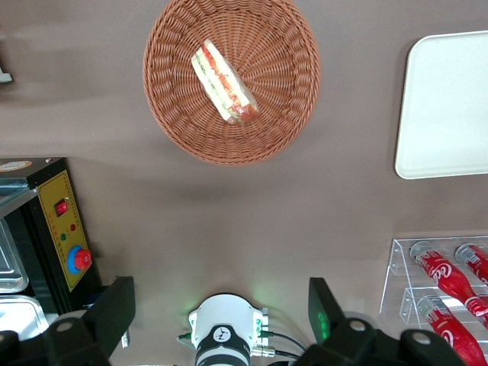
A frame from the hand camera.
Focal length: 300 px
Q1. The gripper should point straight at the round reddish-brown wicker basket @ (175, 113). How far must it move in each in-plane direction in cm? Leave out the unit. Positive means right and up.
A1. -11.3, 12.1

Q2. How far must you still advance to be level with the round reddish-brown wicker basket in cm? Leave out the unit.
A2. 40.0

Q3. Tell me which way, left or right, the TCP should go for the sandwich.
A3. left

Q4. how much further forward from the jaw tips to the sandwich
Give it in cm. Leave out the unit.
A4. 31.5

